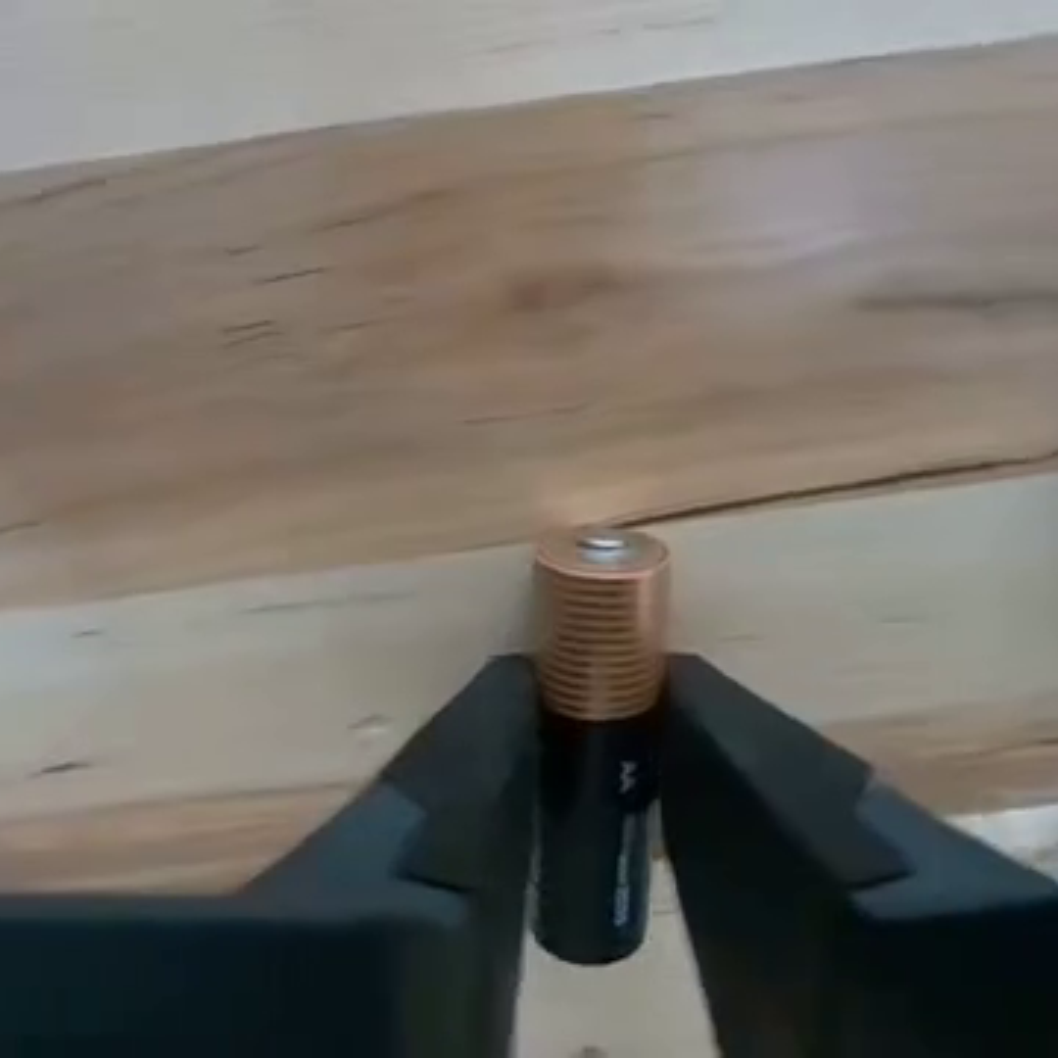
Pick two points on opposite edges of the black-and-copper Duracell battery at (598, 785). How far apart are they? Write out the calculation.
Real size ~ 4.8 cm
Edges: (597, 962), (601, 530)
Apparent size = sqrt((601 - 597)**2 + (962 - 530)**2) = 432 px
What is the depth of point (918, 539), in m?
0.103
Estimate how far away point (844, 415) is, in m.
0.098
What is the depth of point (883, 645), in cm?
10.7
